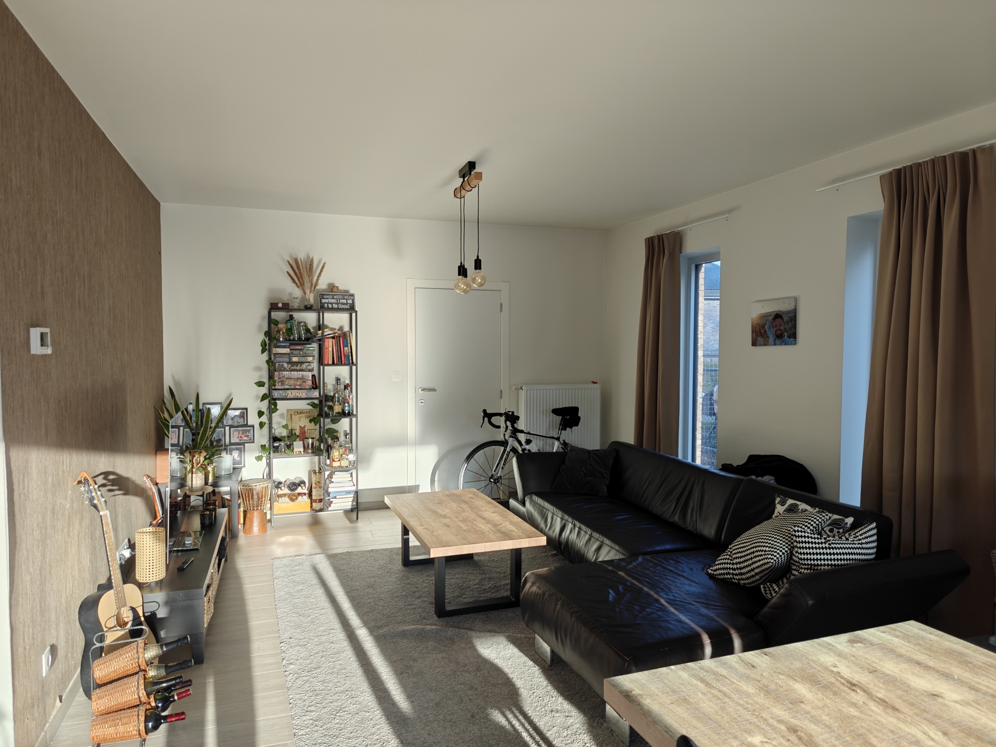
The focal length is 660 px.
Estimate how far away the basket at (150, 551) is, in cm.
316.8
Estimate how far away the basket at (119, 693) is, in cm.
240.0
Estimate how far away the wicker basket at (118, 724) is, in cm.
240.0
